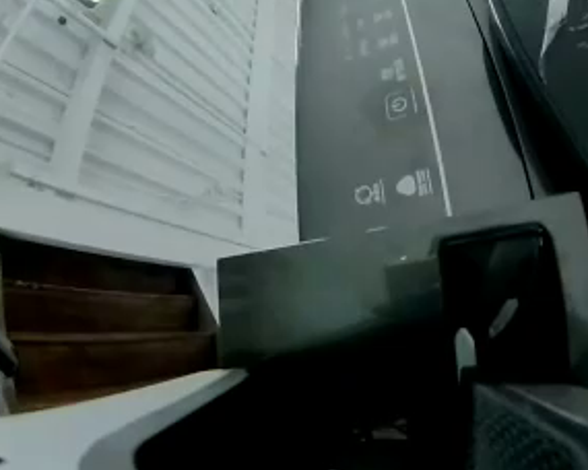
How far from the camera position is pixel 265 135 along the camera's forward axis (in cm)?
345.9

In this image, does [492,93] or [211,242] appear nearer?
[492,93]

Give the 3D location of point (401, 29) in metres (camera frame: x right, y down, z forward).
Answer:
(0.068, -0.138, 0.177)

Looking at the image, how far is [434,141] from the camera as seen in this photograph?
152 millimetres

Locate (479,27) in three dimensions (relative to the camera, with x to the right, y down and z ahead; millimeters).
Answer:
(108, -127, 145)

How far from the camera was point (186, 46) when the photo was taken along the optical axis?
8.377 feet

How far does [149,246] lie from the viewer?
1801 mm

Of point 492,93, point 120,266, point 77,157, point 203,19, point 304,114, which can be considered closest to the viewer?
point 492,93

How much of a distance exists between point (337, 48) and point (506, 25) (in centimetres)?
12.5

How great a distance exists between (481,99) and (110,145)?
7.362 ft

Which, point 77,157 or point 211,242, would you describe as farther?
point 211,242

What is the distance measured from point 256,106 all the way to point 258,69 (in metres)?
0.566

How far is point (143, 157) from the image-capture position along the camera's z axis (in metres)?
2.121

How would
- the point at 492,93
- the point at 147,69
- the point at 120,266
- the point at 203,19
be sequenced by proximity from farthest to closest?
the point at 203,19
the point at 147,69
the point at 120,266
the point at 492,93

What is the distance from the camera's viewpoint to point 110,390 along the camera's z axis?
127.6cm

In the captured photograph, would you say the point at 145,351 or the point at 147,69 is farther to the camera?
the point at 147,69

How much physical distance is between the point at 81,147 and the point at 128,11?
1049 millimetres

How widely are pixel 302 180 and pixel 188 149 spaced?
255.5 cm

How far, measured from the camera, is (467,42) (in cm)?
15.0

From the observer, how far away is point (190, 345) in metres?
1.783

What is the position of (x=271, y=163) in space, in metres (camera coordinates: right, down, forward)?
(-0.270, -0.814, 3.560)

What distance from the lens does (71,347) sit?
1.204m

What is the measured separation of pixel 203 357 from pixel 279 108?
3141 mm
